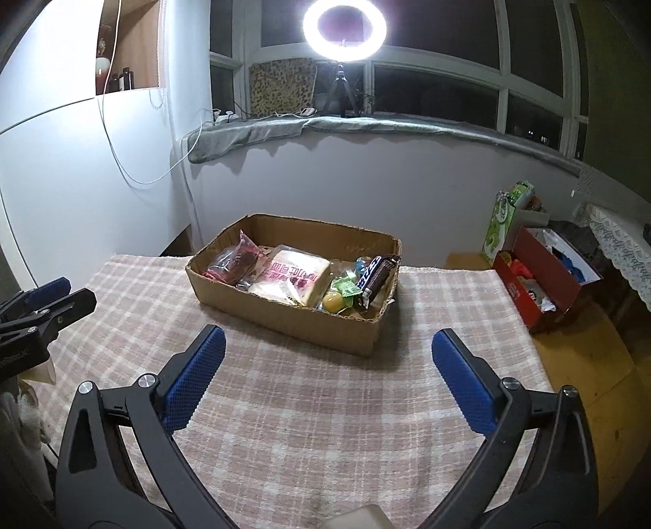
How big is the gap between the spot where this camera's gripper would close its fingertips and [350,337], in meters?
0.12

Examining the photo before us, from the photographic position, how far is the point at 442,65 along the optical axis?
3.345 ft

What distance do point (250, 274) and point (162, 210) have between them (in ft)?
1.93

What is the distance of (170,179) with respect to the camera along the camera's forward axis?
692mm

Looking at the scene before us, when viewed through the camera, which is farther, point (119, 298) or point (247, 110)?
point (247, 110)

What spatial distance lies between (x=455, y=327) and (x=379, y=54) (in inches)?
56.33

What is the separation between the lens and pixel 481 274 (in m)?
0.36

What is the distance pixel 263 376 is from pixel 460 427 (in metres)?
0.21

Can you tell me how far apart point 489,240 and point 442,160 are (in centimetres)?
35.6

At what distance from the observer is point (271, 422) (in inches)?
7.62

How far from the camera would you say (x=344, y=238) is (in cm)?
37.9

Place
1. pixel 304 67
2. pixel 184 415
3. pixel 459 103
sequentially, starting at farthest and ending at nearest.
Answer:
pixel 459 103 > pixel 304 67 > pixel 184 415

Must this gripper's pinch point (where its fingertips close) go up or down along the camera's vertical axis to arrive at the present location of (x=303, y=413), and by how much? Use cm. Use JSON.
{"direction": "down", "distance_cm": 11.1}

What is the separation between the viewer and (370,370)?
0.800ft

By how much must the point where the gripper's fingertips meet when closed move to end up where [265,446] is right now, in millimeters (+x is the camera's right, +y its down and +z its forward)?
(-56, 133, 43)

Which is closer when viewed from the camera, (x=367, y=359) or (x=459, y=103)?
(x=367, y=359)

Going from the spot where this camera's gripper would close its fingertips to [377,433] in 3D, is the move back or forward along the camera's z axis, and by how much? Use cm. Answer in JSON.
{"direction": "forward", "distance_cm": 5.4}

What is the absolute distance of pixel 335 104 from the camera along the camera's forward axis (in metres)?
1.08

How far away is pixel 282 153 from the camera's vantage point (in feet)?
2.30

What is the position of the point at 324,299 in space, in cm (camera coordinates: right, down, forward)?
(-0.2, 5.1, 30.3)

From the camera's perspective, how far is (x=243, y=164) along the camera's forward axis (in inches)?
28.52

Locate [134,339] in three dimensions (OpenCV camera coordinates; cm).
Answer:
(-26.9, 11.5, 26.0)

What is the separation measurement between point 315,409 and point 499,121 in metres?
1.78

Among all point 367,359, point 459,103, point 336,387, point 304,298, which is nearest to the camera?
point 336,387

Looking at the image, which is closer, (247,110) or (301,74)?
(301,74)

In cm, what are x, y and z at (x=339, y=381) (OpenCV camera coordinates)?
(1.3, 12.7, 23.5)
